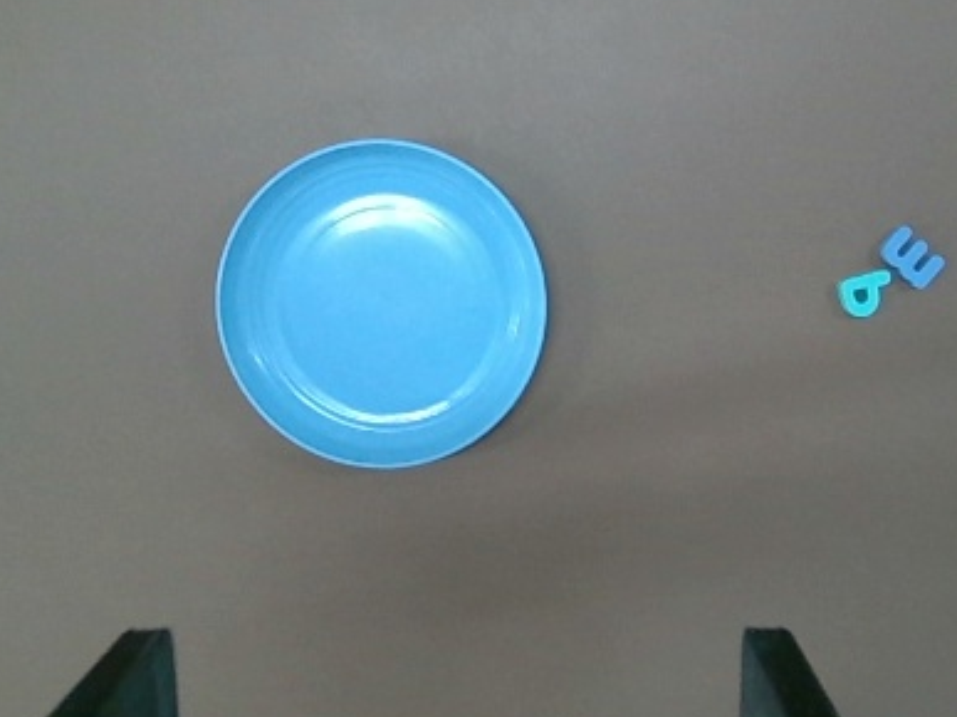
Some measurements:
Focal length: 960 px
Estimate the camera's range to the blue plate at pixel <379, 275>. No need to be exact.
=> Close to 59 cm.
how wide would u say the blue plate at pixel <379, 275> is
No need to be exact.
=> About 20 cm across.
